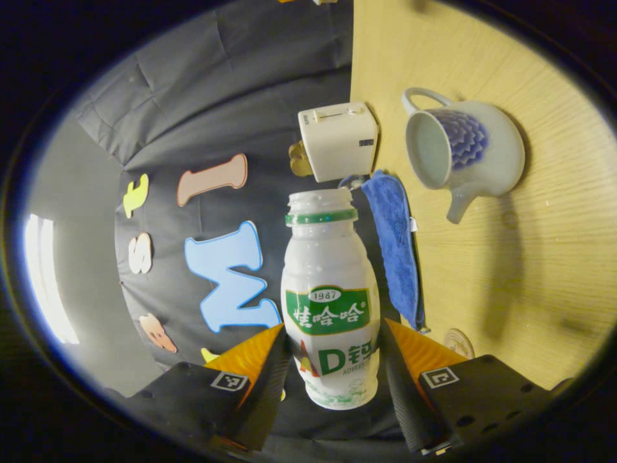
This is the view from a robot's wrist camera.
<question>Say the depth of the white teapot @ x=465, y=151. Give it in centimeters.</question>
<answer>Approx. 8.3 centimeters</answer>
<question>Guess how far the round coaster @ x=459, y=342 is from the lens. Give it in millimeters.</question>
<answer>Approx. 209 millimeters</answer>
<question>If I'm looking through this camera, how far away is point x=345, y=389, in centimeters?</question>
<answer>Approx. 10.2 centimeters</answer>
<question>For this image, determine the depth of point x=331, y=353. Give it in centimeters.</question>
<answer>Approx. 9.8 centimeters</answer>
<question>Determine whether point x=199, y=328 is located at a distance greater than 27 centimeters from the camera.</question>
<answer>Yes</answer>
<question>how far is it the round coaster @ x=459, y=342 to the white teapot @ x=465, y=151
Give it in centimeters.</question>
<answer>Approx. 31.4 centimeters</answer>
